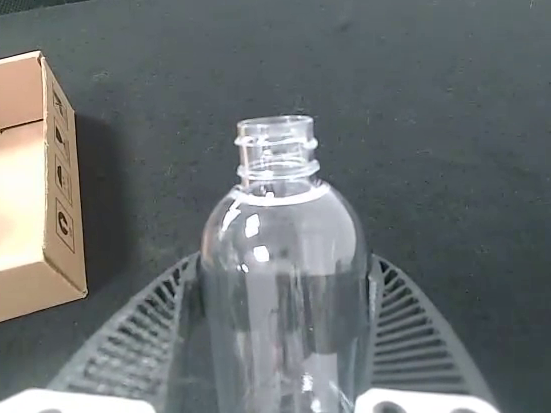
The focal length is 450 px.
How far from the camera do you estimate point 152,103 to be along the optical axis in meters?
0.311

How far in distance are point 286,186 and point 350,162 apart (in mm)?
175

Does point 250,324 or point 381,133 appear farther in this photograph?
point 381,133

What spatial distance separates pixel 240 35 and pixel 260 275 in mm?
276

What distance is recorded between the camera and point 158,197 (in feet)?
0.893

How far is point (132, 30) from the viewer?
35.1cm

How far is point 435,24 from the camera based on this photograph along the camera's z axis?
33.1 cm

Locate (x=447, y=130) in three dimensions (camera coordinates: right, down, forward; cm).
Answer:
(10.7, -4.7, 28.3)

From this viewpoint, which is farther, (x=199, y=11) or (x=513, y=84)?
(x=199, y=11)

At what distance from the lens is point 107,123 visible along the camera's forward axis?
30.5 cm

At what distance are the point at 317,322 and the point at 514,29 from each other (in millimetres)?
308

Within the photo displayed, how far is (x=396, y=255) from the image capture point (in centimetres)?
24.5

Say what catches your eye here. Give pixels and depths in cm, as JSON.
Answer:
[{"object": "open bottle", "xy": [276, 188], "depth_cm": 10.8}]

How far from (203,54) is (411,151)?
0.167m

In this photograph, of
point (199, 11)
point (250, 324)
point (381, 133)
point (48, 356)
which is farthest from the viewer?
point (199, 11)

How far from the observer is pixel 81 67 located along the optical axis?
1.097ft

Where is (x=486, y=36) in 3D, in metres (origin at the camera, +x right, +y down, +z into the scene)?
(0.149, -0.120, 0.321)

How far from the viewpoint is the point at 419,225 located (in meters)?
0.253
